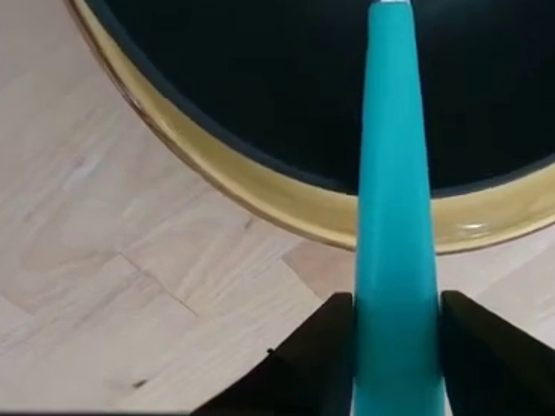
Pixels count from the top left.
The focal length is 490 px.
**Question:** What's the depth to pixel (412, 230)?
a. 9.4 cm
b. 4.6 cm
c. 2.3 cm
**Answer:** a. 9.4 cm

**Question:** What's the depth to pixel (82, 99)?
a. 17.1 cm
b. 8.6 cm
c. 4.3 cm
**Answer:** a. 17.1 cm

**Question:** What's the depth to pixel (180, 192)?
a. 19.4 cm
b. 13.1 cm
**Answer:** a. 19.4 cm

